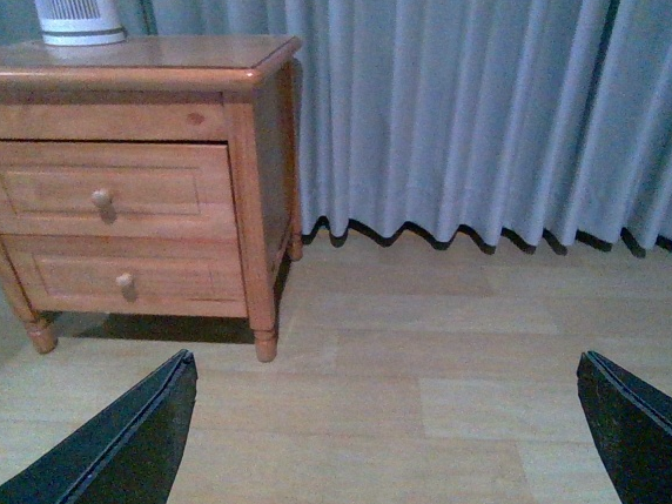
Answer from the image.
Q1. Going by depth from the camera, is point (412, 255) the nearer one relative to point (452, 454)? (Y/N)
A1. N

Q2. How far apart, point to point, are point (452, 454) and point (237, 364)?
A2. I get 40 cm.

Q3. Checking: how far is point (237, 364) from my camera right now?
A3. I'd estimate 85 cm.

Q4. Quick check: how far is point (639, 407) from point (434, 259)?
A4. Around 110 cm.

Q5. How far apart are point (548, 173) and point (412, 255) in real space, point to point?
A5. roughly 36 cm

